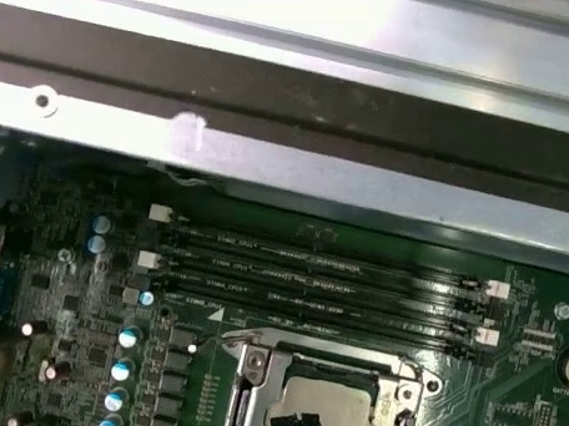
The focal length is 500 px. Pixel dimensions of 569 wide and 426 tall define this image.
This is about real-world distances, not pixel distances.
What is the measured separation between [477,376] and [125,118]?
0.679 ft

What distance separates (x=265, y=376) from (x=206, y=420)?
0.03 metres

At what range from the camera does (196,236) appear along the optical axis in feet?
0.72

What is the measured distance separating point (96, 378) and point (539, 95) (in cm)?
25.6

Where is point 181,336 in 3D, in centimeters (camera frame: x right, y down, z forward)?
(-4.5, 5.4, 21.3)

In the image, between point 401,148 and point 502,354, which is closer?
point 401,148

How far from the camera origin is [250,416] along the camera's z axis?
0.21 m

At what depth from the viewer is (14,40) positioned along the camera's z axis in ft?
0.24

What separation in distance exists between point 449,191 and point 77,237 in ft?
0.61

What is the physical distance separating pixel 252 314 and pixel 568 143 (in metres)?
0.16

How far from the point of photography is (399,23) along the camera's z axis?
256 mm

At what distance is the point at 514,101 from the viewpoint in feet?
0.84

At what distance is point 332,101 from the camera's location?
7.6cm

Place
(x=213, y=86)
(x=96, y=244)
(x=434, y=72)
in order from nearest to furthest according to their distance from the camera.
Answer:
(x=213, y=86) → (x=96, y=244) → (x=434, y=72)

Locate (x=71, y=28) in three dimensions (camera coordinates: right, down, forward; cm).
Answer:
(-3.2, -2.8, 7.5)

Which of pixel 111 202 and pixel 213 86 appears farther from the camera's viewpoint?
pixel 111 202

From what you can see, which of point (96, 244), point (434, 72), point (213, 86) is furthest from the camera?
point (434, 72)

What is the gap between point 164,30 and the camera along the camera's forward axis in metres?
0.25

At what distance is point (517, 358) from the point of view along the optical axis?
226mm

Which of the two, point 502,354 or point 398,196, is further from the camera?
point 502,354

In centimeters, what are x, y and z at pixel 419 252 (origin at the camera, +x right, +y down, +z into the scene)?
(6.1, 1.8, 22.6)

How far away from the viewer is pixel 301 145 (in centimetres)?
7.7

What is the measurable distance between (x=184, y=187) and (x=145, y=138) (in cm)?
14.6
